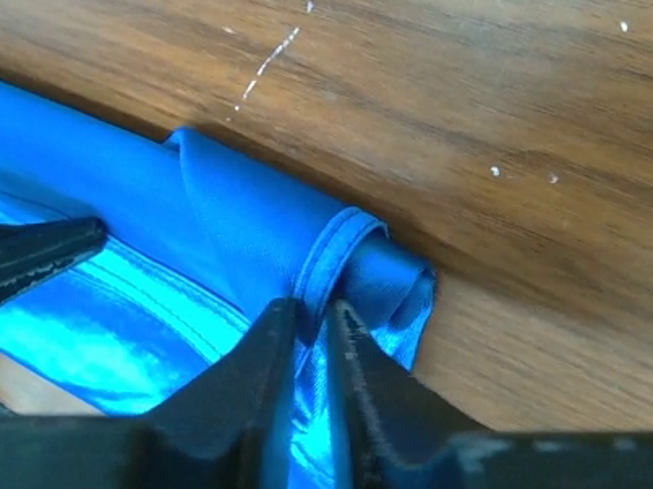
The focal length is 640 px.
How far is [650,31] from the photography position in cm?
10.4

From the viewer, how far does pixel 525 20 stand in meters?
0.113

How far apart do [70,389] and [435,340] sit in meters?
0.201

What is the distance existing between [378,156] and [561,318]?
0.055 meters

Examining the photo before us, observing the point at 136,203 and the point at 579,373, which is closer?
the point at 579,373

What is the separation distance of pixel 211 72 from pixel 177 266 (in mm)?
73

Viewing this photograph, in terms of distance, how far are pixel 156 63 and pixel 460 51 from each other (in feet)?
0.284

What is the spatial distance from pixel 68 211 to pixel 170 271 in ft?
0.145

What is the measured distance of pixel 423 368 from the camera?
0.181 m

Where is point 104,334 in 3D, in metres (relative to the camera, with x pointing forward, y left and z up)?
(0.269, 0.094, -0.038)

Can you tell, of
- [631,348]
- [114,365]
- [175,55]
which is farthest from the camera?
[114,365]

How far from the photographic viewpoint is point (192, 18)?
154 mm

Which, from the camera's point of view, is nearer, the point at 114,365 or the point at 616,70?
the point at 616,70

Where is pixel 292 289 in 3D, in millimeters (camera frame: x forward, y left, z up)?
(151, 8, -10)

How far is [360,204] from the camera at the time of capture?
159 millimetres

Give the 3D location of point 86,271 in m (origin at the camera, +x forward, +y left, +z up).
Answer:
(0.245, 0.093, -0.010)

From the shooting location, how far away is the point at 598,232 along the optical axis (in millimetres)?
129

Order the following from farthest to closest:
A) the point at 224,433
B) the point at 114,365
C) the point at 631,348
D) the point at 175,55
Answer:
the point at 114,365, the point at 175,55, the point at 631,348, the point at 224,433

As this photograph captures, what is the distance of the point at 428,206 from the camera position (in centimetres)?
14.8

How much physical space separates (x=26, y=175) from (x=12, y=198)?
27mm

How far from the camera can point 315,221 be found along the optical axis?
15.0 cm

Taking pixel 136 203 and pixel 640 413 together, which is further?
pixel 136 203

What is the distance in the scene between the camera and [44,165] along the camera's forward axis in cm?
20.3
